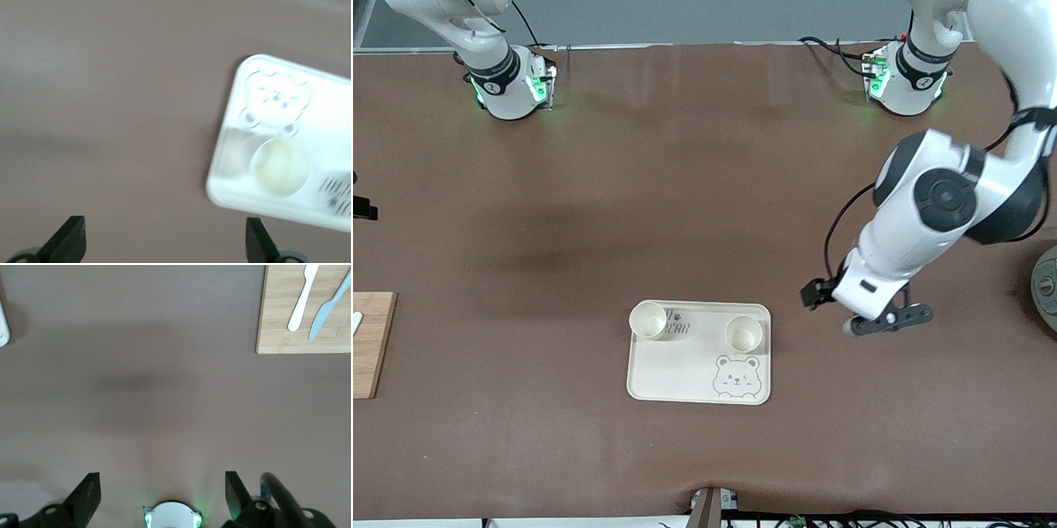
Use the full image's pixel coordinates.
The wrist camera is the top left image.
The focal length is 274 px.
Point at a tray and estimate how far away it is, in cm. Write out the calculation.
Location: (350, 108)
Edge pixels: (303, 223), (333, 76)
Span in pixels = √((333 − 303)² + (223 − 76)²) = 150 px
Physical span ≈ 22.9 cm
Depth = focal length × physical span ÷ span in pixels = 274 × 22.9 ÷ 150 = 41.8 cm
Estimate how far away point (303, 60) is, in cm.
39.5
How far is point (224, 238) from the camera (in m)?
0.414
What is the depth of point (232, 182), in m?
0.394
